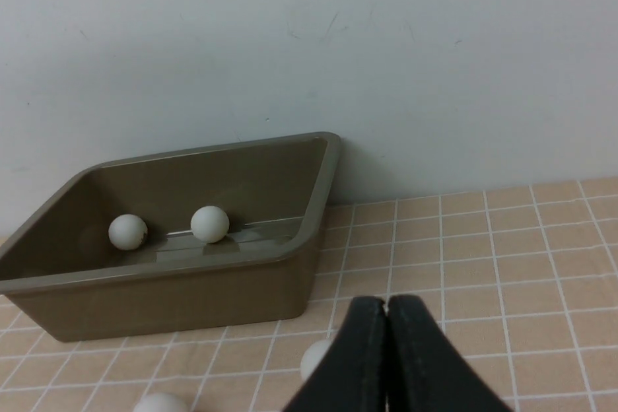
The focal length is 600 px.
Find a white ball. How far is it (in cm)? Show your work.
Position in the image: (210, 222)
Edge pixels: (190, 224), (229, 224)
Apparent span = 229 - 190 = 39 px
Physical span ~ 4.1 cm
Depth = focal length * physical span / apparent span = 600 * 4.1 / 39 = 63.1 cm
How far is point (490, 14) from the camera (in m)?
0.560
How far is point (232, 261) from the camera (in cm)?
45.6
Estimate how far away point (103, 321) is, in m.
0.527
